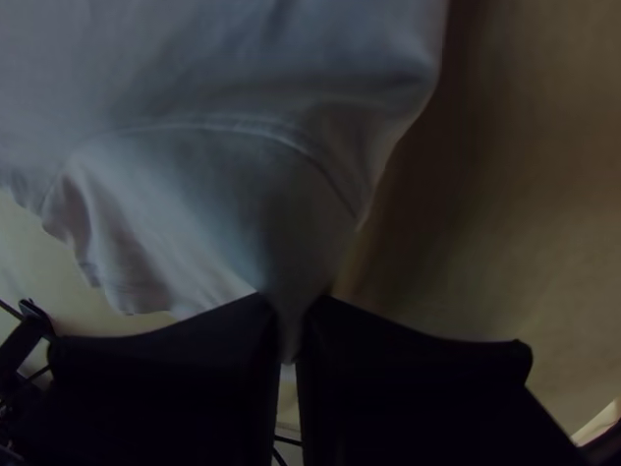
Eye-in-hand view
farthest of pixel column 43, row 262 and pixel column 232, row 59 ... Pixel column 43, row 262.
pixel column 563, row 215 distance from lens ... 5.0 inches.
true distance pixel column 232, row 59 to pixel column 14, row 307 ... 14.5 inches.
